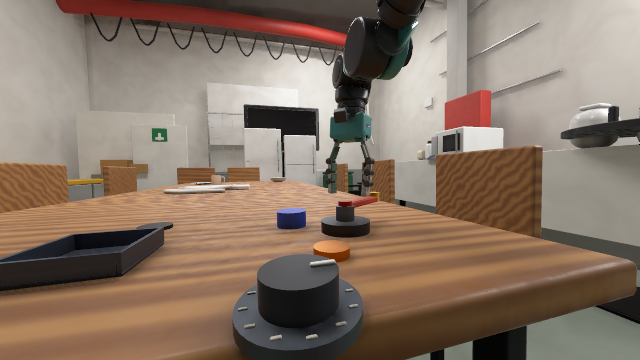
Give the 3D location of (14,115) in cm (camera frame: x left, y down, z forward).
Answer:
(387.7, -81.8, 285.5)

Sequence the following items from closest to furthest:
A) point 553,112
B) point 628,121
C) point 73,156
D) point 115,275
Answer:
1. point 115,275
2. point 628,121
3. point 553,112
4. point 73,156

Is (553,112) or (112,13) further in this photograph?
(112,13)

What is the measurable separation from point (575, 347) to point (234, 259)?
171.8cm

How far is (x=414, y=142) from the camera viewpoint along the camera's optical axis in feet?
14.805

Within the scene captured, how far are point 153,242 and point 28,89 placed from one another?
186.63 inches

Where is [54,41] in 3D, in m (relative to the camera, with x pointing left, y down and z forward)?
(4.087, -2.132, 3.464)

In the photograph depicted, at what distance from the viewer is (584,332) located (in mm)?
1192

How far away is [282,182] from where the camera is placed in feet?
8.277

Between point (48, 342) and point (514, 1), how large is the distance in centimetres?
426.4

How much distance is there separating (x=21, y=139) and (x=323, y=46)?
209.16 inches

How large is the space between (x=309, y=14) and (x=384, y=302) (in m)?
5.483

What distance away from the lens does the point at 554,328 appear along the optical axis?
1.225 m

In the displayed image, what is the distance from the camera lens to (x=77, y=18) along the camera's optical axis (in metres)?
3.934

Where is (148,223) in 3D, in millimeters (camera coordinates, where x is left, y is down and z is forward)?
(435, 110, 571)

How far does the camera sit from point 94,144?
3.571 metres

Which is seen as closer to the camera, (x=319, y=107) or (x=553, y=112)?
(x=553, y=112)

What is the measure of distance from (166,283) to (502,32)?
13.503 feet

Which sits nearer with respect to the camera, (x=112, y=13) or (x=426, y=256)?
(x=426, y=256)

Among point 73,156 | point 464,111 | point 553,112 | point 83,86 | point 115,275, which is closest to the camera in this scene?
point 115,275

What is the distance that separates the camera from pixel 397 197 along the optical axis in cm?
359.4

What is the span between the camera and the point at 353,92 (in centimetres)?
48.2

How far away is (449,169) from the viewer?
1.139m
